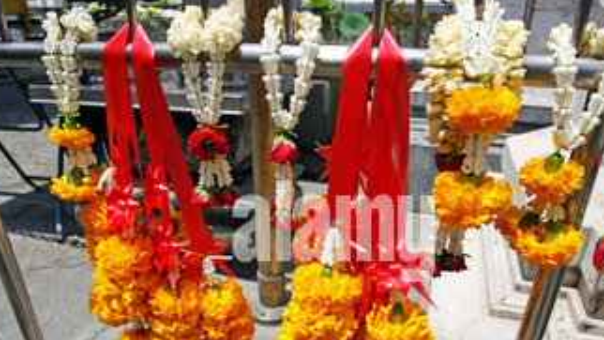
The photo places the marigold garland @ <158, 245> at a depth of 70 cm.
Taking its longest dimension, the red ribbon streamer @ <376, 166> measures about 29 cm.
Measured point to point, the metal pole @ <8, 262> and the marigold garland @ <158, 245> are 29 cm apart.
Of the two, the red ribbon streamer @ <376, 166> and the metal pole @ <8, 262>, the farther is the metal pole.
